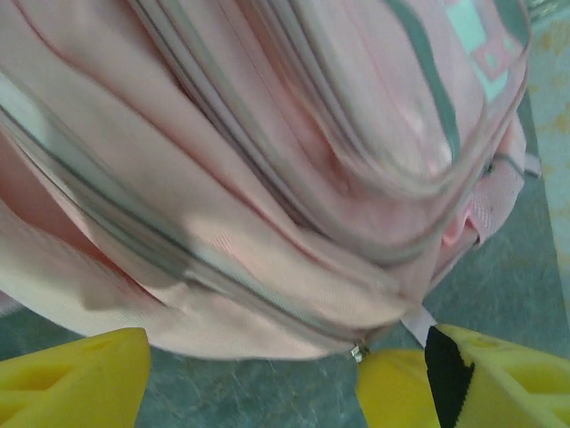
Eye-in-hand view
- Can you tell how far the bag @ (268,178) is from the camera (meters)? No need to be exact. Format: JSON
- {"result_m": 0.12}
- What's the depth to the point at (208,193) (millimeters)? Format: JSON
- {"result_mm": 112}
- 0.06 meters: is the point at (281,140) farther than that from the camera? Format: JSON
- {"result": true}
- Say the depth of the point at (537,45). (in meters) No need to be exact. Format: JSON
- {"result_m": 0.59}
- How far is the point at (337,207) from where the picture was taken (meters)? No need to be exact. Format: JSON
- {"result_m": 0.14}
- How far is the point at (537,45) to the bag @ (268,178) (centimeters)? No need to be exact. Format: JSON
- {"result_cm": 69}
